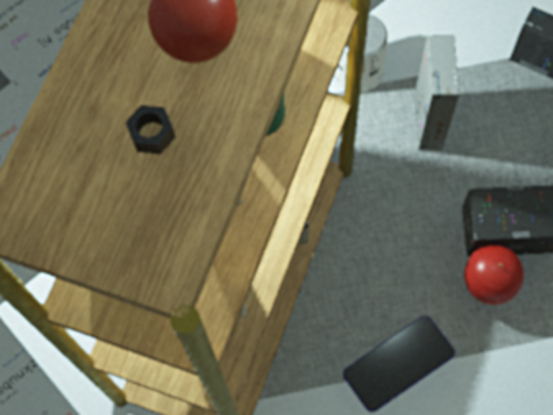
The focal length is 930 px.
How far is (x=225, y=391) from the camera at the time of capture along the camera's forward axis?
0.89m

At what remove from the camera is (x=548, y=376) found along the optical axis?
4.151ft

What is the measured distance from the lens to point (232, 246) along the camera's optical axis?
2.966ft

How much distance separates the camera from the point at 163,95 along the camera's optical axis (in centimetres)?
73.9

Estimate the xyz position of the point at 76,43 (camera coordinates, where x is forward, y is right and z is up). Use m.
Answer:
(0.760, -0.161, 0.131)

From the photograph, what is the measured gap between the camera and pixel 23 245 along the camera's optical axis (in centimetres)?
69.4

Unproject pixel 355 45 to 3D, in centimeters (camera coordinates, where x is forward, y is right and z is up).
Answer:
(106.0, 8.8, 18.1)

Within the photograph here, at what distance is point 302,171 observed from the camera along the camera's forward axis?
3.788ft

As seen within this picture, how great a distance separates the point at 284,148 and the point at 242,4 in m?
0.21

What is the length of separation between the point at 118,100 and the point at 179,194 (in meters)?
0.10

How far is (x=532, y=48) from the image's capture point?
55.17 inches

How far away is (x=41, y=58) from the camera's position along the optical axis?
97.65 inches

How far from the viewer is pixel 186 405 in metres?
1.25

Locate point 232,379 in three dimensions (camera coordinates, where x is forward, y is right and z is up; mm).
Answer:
(1057, -51, -197)
